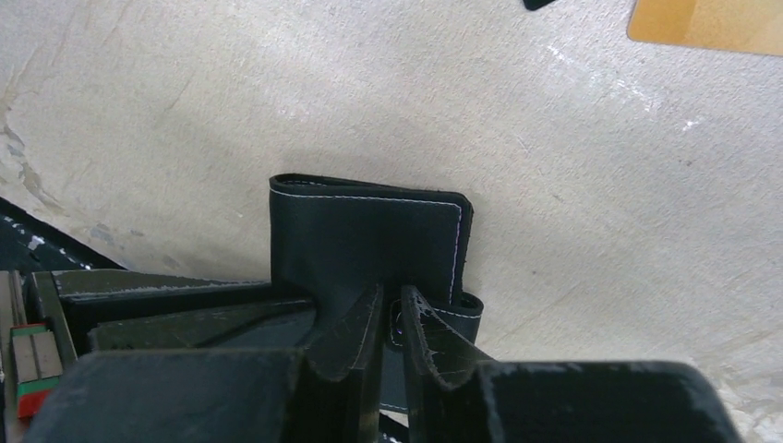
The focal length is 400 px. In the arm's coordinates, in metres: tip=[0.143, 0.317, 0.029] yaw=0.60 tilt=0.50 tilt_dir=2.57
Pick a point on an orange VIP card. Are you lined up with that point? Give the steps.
Orange VIP card: at (735, 25)
Going straight down, the gripper lands at: (404, 272)
Gap right in the picture ≈ 0.097 m
Gap up in the picture ≈ 0.091 m
Picture right, in the arm's axes = (cos(yaw), sin(yaw)) = (cos(0.60), sin(0.60)) = (0.825, 0.565)
Picture up, in the arm's axes = (-sin(yaw), cos(yaw)) = (-0.565, 0.825)
Move = gap right * picture right + gap up * picture up = 0.097 * (0.825, 0.565) + 0.091 * (-0.565, 0.825) = (0.029, 0.130) m
Target = tip + move = (0.143, 0.317) + (0.029, 0.130) = (0.172, 0.447) m
Length of the move = sqrt(0.029^2 + 0.130^2) = 0.133 m
Lined up (within 0.02 m)? 0.133 >= 0.02, so no
